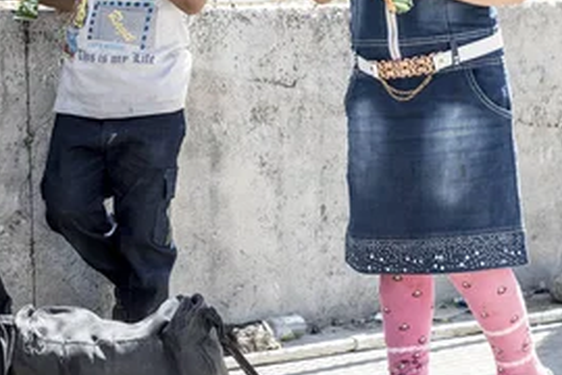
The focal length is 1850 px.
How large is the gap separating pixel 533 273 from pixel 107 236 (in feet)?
6.78

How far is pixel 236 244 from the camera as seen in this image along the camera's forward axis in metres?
5.90

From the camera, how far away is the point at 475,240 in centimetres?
446

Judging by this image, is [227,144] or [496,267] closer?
[496,267]

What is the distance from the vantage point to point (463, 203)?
176 inches

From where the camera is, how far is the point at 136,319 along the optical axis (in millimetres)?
5179

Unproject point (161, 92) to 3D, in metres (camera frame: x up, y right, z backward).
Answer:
(0.26, -0.33, -5.13)

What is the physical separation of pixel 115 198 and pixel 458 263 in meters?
1.21

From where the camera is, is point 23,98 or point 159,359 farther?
point 23,98

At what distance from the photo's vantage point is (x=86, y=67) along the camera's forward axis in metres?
5.13

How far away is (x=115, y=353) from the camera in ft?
14.7

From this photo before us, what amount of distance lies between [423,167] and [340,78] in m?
1.71

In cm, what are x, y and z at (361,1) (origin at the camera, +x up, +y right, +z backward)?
(46, 20, -454)

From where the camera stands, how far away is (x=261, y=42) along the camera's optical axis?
5907mm

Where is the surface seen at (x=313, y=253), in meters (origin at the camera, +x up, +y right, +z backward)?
(-0.22, 0.11, -6.11)

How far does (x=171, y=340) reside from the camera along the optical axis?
4.49 meters

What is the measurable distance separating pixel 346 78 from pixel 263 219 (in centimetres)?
57

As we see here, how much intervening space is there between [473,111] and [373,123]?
0.25m

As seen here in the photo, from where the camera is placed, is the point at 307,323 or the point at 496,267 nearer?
the point at 496,267

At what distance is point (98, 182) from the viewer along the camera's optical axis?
5226 millimetres

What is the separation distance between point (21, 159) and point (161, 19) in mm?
632
